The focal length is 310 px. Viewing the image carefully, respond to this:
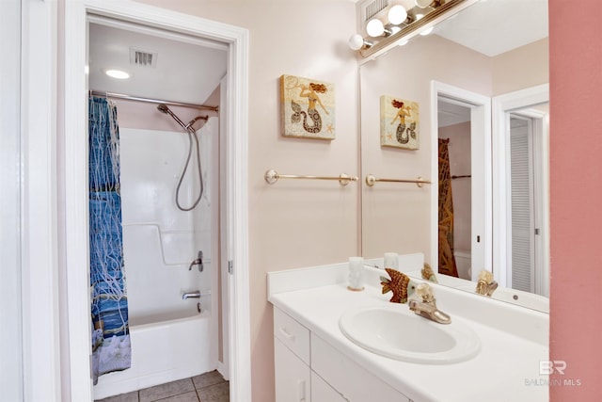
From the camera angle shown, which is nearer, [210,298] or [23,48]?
[23,48]

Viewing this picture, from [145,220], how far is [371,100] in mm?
2259

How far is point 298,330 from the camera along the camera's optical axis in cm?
130

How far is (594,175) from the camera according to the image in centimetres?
32

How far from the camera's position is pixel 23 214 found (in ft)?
3.35

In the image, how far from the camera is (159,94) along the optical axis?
2.73 m

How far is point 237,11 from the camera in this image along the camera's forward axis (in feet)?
4.86

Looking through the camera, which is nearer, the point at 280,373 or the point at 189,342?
the point at 280,373

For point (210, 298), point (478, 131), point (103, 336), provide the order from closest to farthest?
point (478, 131), point (103, 336), point (210, 298)

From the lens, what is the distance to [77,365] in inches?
47.7

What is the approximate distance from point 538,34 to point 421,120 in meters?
0.56

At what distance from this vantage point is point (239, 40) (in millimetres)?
1479

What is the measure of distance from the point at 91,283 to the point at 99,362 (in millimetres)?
505

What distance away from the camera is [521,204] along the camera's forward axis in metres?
1.09

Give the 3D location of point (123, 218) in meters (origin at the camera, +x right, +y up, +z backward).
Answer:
(-1.58, -0.16, -2.80)

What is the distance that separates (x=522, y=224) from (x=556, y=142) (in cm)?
88

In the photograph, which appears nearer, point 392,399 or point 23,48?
point 392,399

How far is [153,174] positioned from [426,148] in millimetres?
2397

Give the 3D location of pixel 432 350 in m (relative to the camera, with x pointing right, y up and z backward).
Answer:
(0.47, -0.53, -1.12)

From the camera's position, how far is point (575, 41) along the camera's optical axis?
0.33m

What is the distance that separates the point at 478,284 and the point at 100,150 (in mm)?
2209

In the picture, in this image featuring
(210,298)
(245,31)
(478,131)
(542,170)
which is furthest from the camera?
(210,298)

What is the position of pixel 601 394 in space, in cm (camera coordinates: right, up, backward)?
(31, -20, -32)
